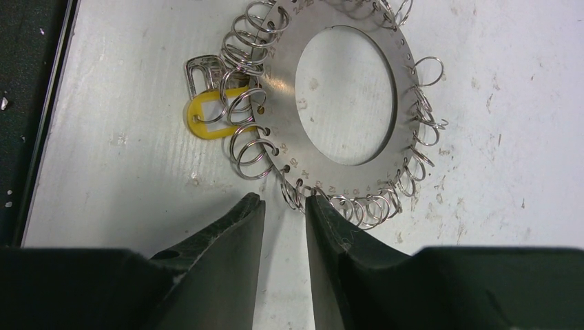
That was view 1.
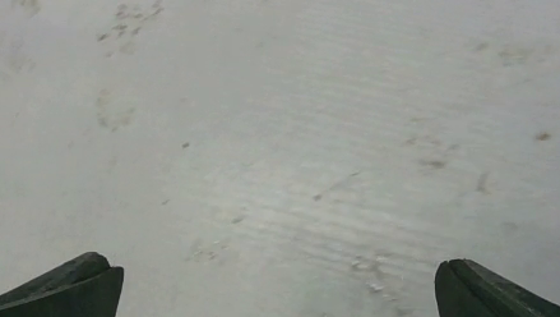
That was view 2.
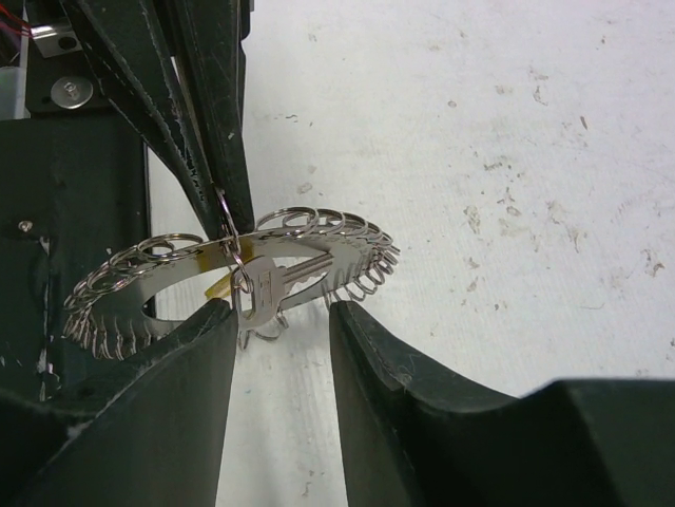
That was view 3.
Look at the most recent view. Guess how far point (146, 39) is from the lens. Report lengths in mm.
Maybe 113 mm.

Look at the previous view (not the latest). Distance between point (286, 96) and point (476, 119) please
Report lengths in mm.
Just about 82 mm.

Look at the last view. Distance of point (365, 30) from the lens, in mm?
Around 393 mm.

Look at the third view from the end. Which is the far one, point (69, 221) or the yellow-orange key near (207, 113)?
The yellow-orange key near (207, 113), by depth.

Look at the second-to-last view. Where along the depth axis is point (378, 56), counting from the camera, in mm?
Close to 243 mm.

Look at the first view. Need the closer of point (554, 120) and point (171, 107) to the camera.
point (171, 107)

